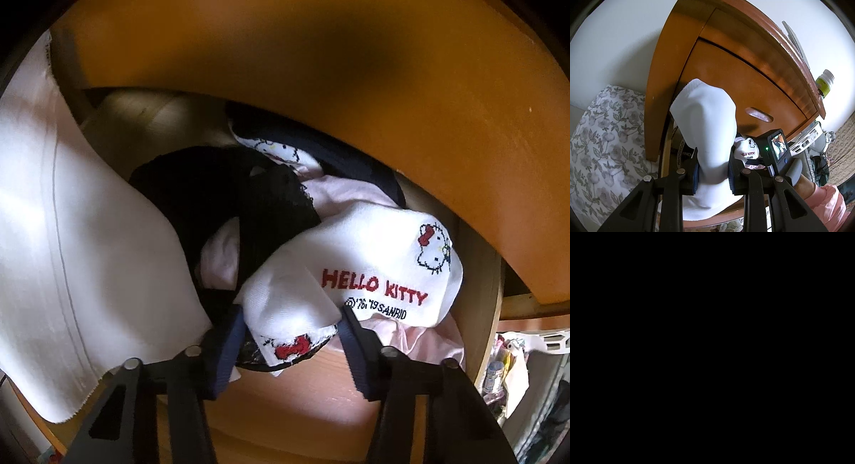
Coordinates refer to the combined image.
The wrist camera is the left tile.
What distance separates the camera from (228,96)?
61 millimetres

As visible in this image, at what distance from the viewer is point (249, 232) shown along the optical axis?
12.3 centimetres

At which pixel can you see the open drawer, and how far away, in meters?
[320, 410], 0.133 meters

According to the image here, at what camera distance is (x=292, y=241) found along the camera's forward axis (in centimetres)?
11.5

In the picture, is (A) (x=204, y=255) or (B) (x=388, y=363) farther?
(A) (x=204, y=255)

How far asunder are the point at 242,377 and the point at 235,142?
0.610 ft

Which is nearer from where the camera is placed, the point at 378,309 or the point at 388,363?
the point at 388,363

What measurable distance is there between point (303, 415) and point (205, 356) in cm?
11.0

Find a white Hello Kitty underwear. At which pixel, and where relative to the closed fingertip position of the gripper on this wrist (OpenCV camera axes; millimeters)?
(356,271), offset (37, -25, -9)

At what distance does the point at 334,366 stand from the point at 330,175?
5.18 inches

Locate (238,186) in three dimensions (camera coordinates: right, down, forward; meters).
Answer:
(-0.030, -0.039, 0.125)

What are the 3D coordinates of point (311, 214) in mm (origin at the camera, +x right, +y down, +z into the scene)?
(14, -21, 125)

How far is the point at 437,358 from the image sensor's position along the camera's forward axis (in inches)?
4.56

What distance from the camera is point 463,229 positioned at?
0.570 feet

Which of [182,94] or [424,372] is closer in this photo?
[424,372]

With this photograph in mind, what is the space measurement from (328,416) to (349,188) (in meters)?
0.17

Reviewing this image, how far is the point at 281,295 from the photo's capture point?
105 millimetres

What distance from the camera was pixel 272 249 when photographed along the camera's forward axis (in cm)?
12.0

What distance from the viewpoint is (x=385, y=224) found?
0.389 feet
